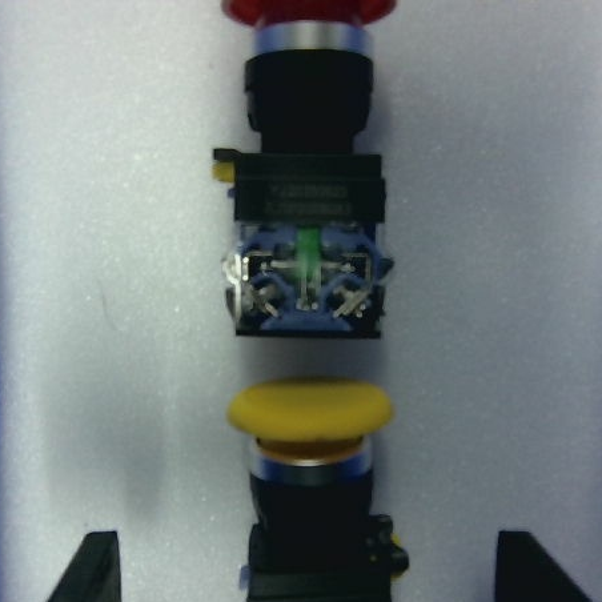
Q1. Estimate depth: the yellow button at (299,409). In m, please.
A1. Looking through the camera, the yellow button at (299,409) is about 0.144 m away.

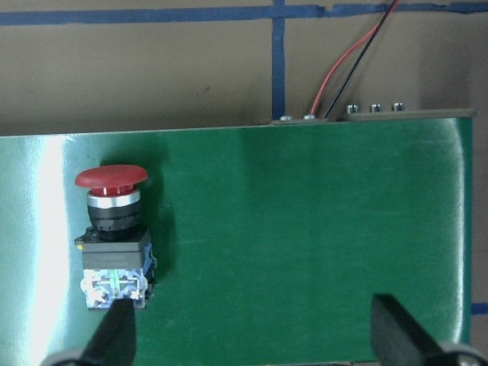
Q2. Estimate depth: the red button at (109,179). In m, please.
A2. Looking through the camera, the red button at (109,179) is about 0.221 m away.

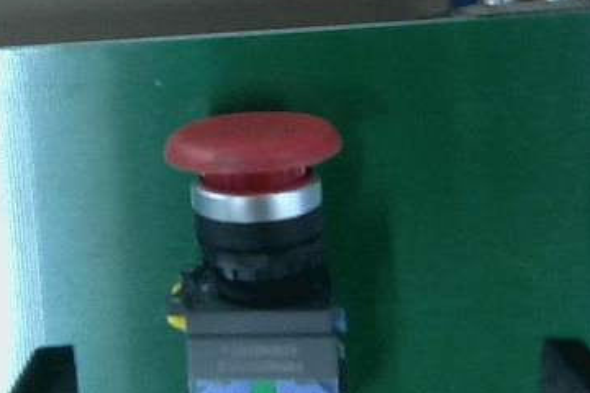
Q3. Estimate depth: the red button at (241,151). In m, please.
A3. Looking through the camera, the red button at (241,151) is about 0.170 m away.

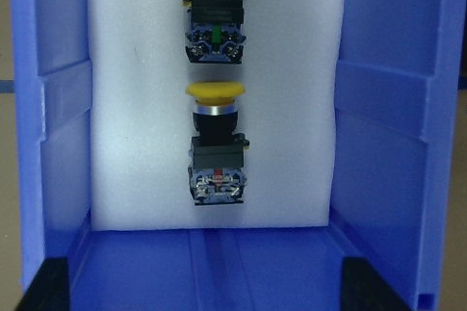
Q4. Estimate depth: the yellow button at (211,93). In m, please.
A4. Looking through the camera, the yellow button at (211,93) is about 0.281 m away.

